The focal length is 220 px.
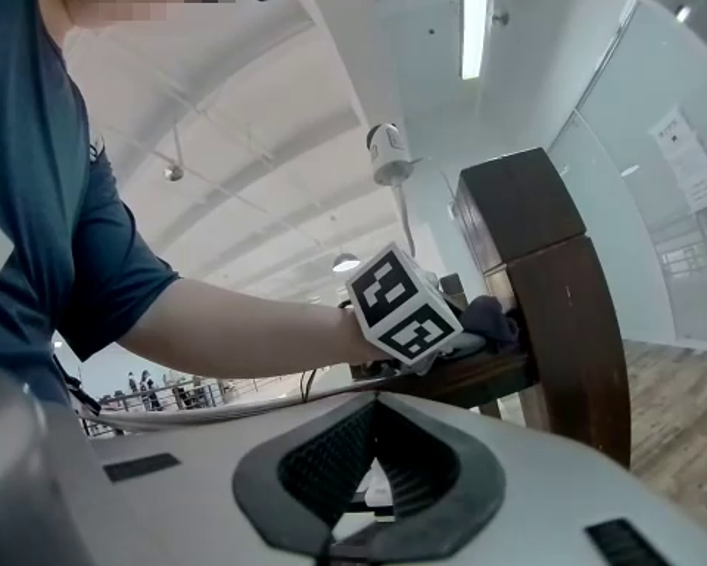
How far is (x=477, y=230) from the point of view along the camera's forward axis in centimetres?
30.6

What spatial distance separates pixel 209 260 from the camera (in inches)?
184.20

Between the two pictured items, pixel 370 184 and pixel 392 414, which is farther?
pixel 370 184

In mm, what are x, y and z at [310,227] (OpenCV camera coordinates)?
(-934, -1171, 4695)

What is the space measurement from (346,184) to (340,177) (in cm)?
26.6

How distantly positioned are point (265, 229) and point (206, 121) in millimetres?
2489

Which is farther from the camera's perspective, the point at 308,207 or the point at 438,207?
the point at 308,207

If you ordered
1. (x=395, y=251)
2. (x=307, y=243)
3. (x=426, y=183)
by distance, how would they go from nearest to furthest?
(x=395, y=251) < (x=426, y=183) < (x=307, y=243)

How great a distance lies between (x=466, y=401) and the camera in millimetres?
274

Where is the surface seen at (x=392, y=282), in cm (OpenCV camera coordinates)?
(3.2, -0.1, 18.1)

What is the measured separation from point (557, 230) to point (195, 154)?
3557 mm

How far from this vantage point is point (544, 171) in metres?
0.242

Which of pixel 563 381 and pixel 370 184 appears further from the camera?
pixel 370 184

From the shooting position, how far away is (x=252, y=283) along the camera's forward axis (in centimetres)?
580.1

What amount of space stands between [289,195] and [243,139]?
1.334 meters

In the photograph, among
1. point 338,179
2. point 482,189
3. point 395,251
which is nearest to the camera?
point 395,251

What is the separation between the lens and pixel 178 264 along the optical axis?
4328 mm

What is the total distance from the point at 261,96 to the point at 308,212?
2.411 m

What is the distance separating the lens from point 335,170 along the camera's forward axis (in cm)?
352.1

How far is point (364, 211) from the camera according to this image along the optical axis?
15.547 ft

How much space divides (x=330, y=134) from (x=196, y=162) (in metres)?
1.860

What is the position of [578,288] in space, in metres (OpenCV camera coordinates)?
(0.302, 0.006, 0.214)

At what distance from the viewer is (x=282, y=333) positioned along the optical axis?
0.224 meters
